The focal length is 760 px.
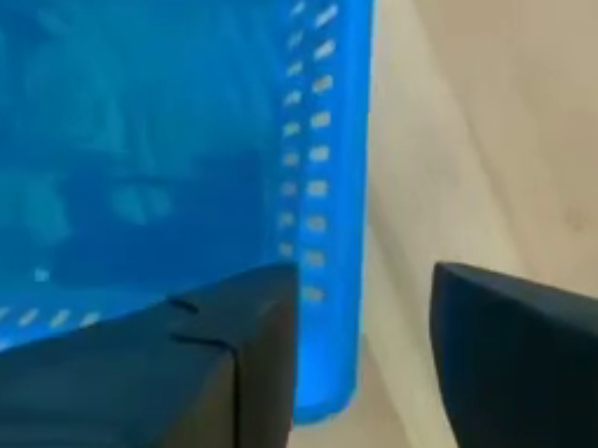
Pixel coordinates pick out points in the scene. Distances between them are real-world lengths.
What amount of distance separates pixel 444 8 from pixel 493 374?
129 millimetres

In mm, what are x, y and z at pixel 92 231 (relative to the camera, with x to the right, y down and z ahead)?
(-51, 2, 190)

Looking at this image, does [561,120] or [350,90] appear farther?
[561,120]

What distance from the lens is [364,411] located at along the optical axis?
0.195 metres

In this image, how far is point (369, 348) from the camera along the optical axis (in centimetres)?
19.4

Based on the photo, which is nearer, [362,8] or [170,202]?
[362,8]

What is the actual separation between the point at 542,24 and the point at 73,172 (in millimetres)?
124

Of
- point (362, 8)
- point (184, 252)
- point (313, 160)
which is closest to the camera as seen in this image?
point (362, 8)

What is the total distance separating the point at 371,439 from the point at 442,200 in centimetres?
6.3

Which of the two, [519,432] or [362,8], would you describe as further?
[362,8]

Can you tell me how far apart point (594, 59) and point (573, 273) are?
0.055 meters

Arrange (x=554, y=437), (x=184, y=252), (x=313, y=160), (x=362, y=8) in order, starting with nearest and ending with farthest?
(x=554, y=437) < (x=362, y=8) < (x=313, y=160) < (x=184, y=252)

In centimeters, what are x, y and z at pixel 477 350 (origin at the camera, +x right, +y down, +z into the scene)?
(2.1, 1.4, 8.9)

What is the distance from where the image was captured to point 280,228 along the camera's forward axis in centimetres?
18.6

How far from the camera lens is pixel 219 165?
0.623ft

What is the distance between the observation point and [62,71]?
18.8cm

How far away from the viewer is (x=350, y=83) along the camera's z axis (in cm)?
13.5

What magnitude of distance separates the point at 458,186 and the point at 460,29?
4.0 cm

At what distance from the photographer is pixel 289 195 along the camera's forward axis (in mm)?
183

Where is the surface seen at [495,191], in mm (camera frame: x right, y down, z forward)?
(50, -9, 193)

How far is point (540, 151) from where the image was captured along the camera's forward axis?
192 millimetres

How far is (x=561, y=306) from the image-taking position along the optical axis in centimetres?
7.9
